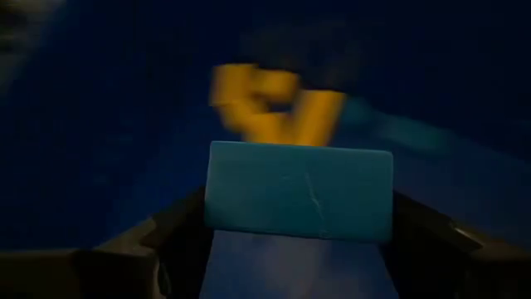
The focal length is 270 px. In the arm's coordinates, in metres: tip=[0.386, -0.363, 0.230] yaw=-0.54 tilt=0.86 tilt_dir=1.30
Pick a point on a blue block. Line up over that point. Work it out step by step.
Blue block: at (299, 203)
Where the gripper would land: (293, 196)
Offset right in the image ≈ 0.007 m
Offset up in the image ≈ -0.009 m
Image right, in the arm's axes = (cos(yaw), sin(yaw)) = (cos(-0.54), sin(-0.54)) = (0.858, -0.514)
Image up, in the arm's axes = (-sin(yaw), cos(yaw)) = (0.514, 0.858)
Move = offset right * image right + offset up * image up = 0.007 * (0.858, -0.514) + (-0.009) * (0.514, 0.858) = (0.001, -0.011) m
New position = tip + move = (0.386, -0.363) + (0.001, -0.011) = (0.387, -0.374) m
Distance to move = sqrt(0.001^2 + (-0.011)^2) = 0.011 m
Already lined up (within 0.02 m)? 0.011 < 0.02, so yes
